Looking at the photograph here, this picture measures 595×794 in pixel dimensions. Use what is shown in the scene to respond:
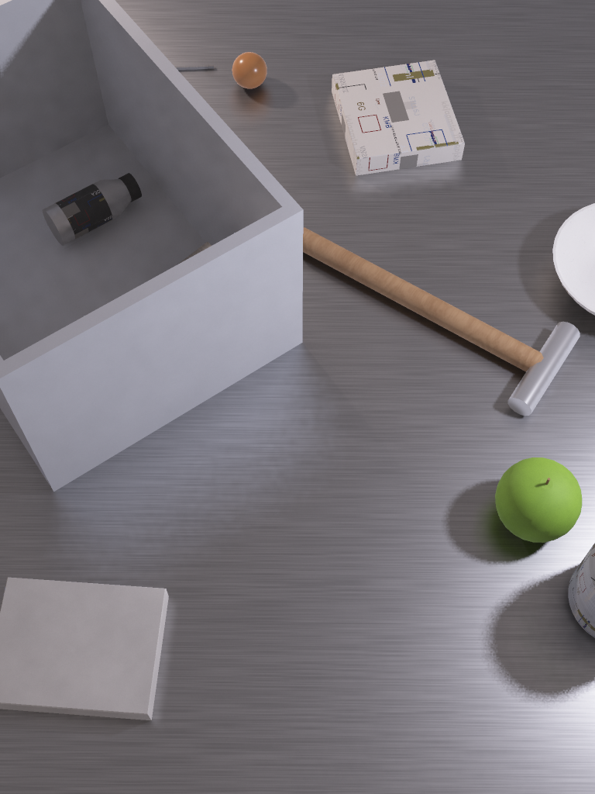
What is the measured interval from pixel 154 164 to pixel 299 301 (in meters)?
0.276

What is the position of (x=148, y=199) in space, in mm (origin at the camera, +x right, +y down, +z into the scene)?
(-172, -228, 1187)

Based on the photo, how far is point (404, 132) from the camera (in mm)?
1201

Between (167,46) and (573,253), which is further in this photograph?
(167,46)

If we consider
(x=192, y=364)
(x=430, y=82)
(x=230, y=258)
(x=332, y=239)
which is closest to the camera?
(x=230, y=258)

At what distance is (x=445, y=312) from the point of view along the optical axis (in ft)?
3.562

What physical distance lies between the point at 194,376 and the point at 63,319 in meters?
0.190

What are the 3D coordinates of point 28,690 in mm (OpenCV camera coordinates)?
(-234, 255, 896)

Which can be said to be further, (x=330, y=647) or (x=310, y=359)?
(x=310, y=359)

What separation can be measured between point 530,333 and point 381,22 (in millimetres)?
496

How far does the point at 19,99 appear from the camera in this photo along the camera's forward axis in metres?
1.134

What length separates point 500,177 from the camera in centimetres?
120.7

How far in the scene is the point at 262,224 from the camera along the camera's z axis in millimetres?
896

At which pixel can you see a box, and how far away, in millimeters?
(80, 647), 914 millimeters

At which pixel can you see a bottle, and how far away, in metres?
[91, 207], 1.131 metres

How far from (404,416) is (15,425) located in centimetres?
38.5

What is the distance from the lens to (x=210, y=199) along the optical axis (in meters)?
1.065

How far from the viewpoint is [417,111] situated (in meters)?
1.218

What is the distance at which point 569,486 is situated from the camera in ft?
3.086
